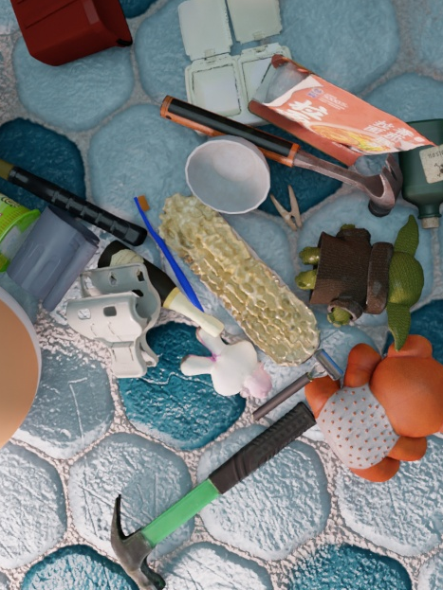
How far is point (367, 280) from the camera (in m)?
1.039
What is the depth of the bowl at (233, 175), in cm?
107.1
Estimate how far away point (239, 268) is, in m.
1.087
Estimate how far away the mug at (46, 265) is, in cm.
112.9
